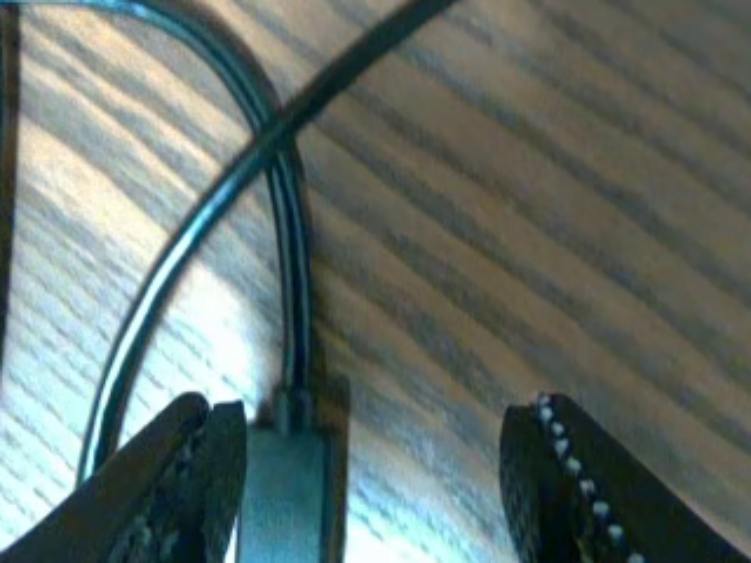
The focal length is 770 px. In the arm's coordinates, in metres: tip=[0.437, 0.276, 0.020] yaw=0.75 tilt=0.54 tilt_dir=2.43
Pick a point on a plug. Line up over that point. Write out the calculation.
Plug: at (292, 496)
Where the gripper would land: (380, 393)
Offset right in the image ≈ -0.013 m
Offset up in the image ≈ -0.014 m
Image right, in the arm's axes = (cos(yaw), sin(yaw)) = (cos(0.75), sin(0.75)) = (0.732, 0.682)
Image up, in the arm's axes = (-sin(yaw), cos(yaw)) = (-0.682, 0.732)
Move = offset right × image right + offset up × image up = -0.013 × (0.732, 0.682) + (-0.014) × (-0.682, 0.732) = (0.000, -0.019) m
Goal = tip + move = (0.437, 0.276) + (0.000, -0.019) = (0.437, 0.257) m
Distance to move = √(0.000² + (-0.019)²) = 0.019 m
Lined up already (within 0.02 m)? 0.019 < 0.02, so yes
